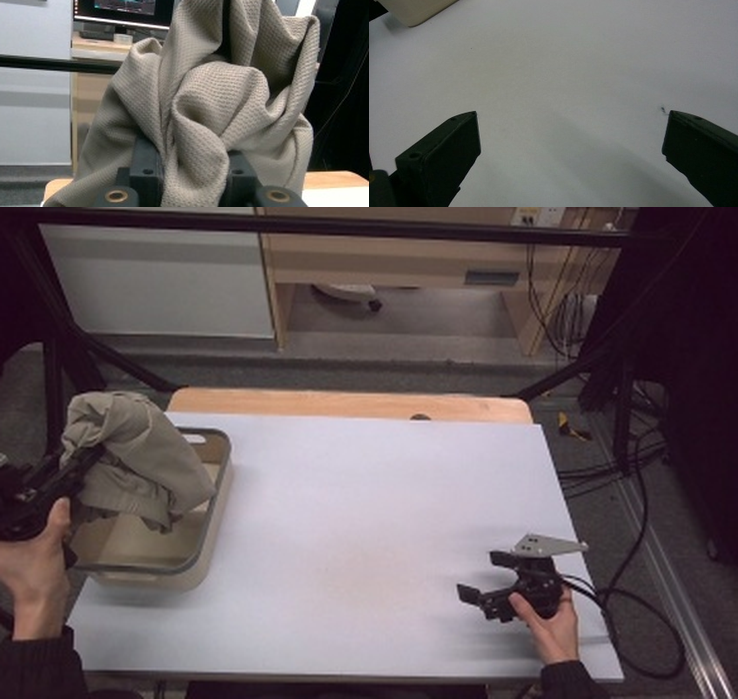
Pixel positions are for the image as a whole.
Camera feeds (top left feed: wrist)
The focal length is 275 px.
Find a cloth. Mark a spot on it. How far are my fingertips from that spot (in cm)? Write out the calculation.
Where the fingertips would meet: at (176, 155), depth ≈ 11.4 cm
Cloth: at (214, 124), depth ≈ 8.9 cm
Forward = object depth − fingertip depth = 8.9 − 11.4 = -2.5 cm
Right of the fingertips ≈ 1.0 cm
Down from the fingertips ≈ -1.2 cm
Distance = √(forward² + right² + down²) = √((-2.5)² + 1.0² + (-1.2)²) = 2.9 cm
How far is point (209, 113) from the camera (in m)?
0.088
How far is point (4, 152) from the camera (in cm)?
145.4
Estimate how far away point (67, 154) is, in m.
1.552
